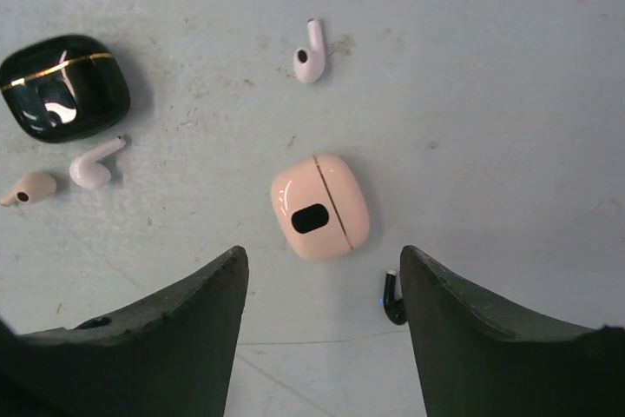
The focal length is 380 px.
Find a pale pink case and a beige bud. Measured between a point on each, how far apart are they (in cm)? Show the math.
Pale pink case: pixel (319, 208), depth ≈ 18.5 cm
Beige bud: pixel (29, 187), depth ≈ 18.5 cm
Difference in the image plane ≈ 14.5 cm
Depth difference = 18.5 − 18.5 = 0.0 cm
Straight-line distance = √(difference in the image plane² + depth difference²) = √(14.5² + 0.0²) = 14.5 cm
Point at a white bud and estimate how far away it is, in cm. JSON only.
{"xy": [308, 55], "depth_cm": 17.7}
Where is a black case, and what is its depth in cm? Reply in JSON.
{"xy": [64, 88], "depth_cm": 16.8}
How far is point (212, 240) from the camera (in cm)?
21.0
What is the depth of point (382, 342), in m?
0.229
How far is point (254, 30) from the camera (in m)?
0.188
